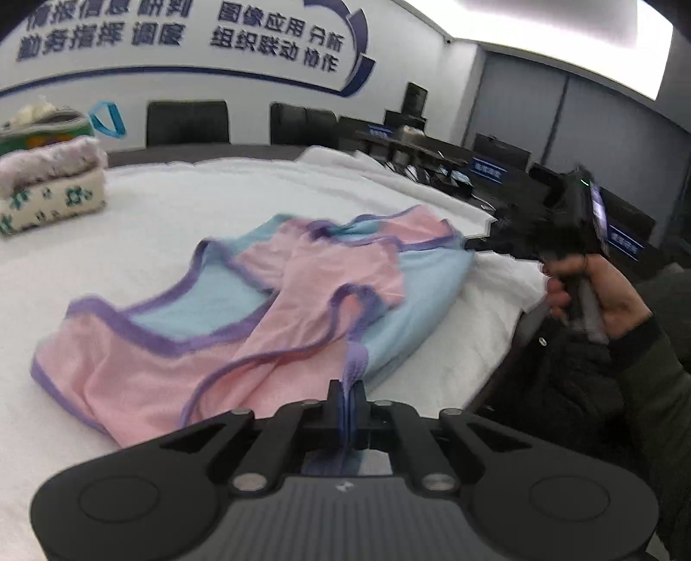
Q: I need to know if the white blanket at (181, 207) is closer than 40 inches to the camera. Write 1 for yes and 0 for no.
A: 1
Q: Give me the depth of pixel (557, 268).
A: 10.9 inches
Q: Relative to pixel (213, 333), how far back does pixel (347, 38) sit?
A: 88.6 inches
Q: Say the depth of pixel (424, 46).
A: 120.2 inches
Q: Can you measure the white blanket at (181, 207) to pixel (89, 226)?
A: 5.3 inches
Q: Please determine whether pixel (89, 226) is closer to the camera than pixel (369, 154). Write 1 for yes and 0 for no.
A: 1
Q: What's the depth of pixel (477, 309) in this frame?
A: 12.4 inches
